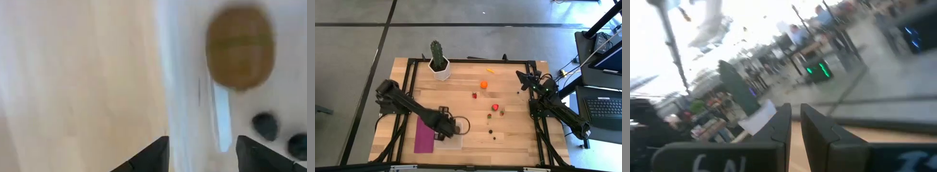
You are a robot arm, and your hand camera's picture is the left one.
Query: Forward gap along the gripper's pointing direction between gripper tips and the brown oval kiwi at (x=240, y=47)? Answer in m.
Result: 0.052 metres.
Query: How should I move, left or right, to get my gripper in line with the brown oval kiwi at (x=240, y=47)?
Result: Right.
